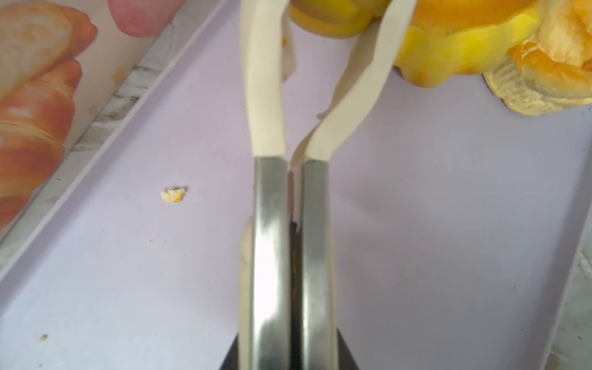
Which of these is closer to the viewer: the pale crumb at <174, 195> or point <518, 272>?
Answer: The pale crumb at <174, 195>
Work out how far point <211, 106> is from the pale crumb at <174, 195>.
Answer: Approximately 5.4 cm
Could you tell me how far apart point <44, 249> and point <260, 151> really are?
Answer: Approximately 14.8 cm
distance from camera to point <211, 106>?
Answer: Approximately 17.4 cm
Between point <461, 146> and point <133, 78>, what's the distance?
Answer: Approximately 21.6 cm
